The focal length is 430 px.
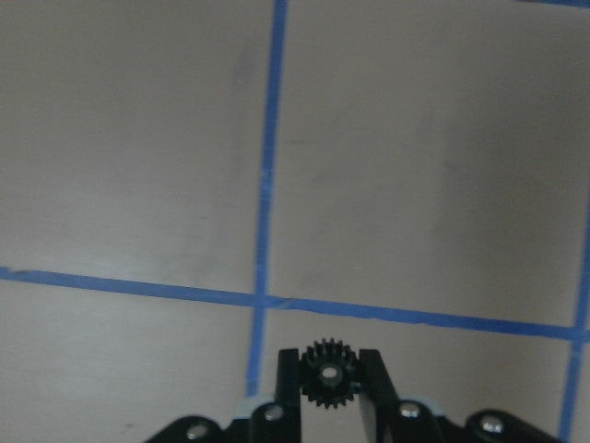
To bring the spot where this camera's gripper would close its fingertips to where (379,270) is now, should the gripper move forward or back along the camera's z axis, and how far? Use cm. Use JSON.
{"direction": "forward", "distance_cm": 15.7}

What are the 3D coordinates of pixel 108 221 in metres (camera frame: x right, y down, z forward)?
(-0.140, 0.000, 0.319)

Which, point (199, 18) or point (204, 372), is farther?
point (204, 372)

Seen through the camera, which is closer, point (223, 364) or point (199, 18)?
point (199, 18)

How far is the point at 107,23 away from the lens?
30.7 cm

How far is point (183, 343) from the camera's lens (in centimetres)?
32.6

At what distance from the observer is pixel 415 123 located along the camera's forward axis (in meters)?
0.31

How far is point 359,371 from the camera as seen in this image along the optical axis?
140 mm

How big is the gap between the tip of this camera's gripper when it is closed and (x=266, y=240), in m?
0.17

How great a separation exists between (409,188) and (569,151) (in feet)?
0.38

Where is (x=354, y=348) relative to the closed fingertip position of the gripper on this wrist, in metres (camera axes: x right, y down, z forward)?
(0.032, 0.038, 0.163)

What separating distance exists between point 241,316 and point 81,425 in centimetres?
15.5

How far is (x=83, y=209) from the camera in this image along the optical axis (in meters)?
0.32

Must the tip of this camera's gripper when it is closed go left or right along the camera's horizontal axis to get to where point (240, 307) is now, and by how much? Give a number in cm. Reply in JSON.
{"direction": "left", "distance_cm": 5.4}

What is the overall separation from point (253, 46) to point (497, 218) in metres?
0.21

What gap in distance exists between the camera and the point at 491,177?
31.0 centimetres

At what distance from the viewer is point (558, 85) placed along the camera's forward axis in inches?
11.93

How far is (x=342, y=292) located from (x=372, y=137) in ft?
0.38

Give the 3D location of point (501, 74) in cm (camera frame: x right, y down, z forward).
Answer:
(14.5, -10.4, 30.3)

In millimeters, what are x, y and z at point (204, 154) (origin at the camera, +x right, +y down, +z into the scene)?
(-68, -49, 313)

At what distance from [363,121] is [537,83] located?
12.6cm

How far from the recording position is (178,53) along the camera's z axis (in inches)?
12.09

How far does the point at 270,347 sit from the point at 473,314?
0.504 feet

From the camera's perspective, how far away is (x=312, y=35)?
0.30m
